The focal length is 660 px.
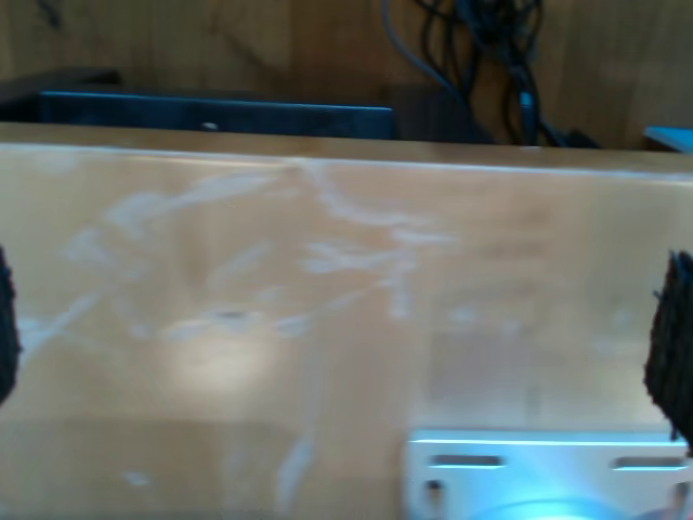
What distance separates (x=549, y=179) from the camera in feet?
0.796

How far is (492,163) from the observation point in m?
0.245

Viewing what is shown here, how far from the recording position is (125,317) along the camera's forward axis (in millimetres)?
264

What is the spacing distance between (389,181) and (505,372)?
9.2 centimetres

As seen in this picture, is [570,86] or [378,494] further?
[570,86]

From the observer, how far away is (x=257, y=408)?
0.277 meters

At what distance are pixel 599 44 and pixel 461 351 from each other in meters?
0.267

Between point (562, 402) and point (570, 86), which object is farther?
point (570, 86)

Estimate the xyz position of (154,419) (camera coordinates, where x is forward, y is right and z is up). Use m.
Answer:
(0.280, -0.084, -0.068)

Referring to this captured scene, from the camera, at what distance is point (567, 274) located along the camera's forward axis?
254 millimetres

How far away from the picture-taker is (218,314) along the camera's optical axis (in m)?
0.263

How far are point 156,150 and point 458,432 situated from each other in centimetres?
16.5

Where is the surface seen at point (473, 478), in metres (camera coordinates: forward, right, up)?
(0.278, 0.050, -0.092)

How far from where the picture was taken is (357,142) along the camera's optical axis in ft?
0.856

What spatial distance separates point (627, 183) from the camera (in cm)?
24.3

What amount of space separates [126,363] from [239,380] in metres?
0.047

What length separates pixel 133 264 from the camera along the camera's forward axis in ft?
0.841

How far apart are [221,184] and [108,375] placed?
96mm

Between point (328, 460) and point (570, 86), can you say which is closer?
point (328, 460)

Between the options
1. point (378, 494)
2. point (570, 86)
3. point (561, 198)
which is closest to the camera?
point (561, 198)

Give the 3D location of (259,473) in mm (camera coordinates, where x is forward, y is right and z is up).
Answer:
(288, -41, -94)

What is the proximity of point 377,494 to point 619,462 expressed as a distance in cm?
10.2

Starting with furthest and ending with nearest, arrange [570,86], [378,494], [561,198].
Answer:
[570,86] > [378,494] > [561,198]
